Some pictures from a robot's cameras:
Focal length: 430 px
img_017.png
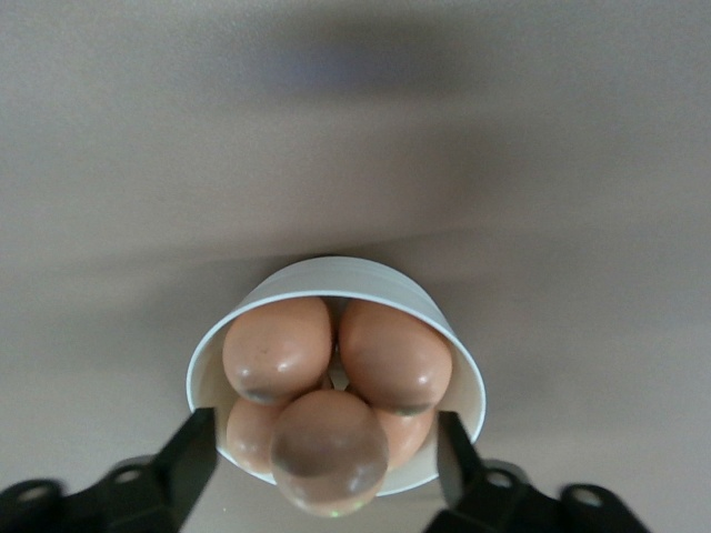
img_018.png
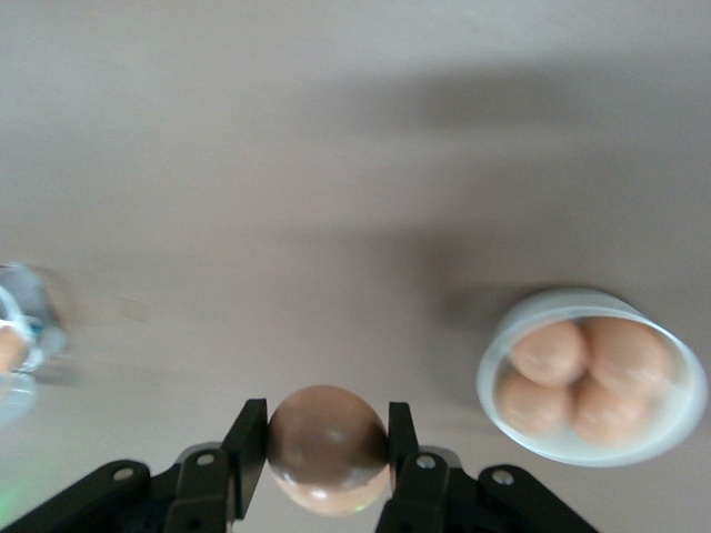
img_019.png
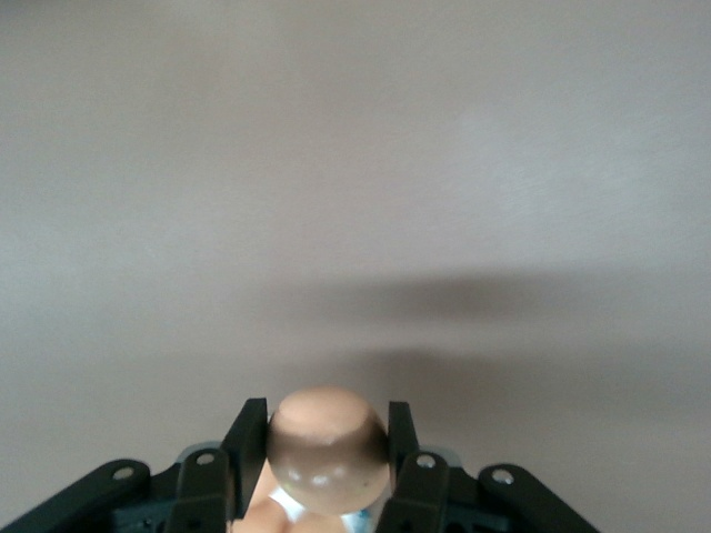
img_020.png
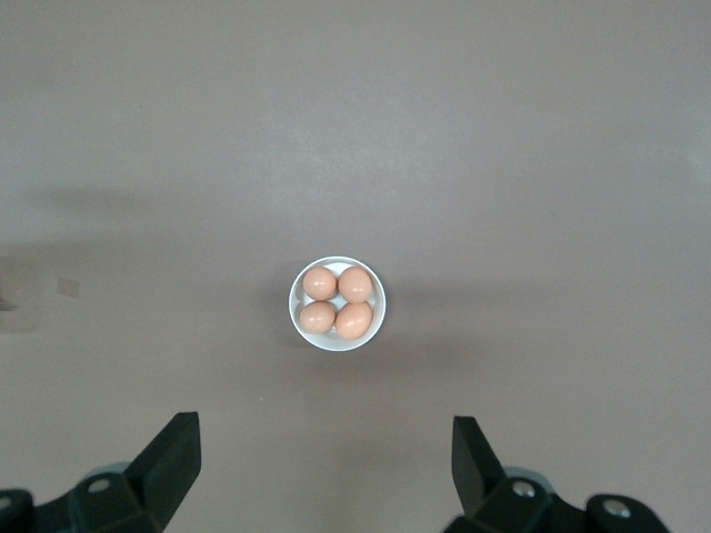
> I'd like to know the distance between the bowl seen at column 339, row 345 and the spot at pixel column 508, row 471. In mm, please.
310 mm
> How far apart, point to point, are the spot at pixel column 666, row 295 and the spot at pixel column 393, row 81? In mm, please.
460 mm
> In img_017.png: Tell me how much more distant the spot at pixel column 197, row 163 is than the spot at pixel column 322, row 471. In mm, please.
28 mm
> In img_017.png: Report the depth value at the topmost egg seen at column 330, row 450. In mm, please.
144 mm
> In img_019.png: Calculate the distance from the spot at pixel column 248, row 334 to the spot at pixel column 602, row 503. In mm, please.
272 mm
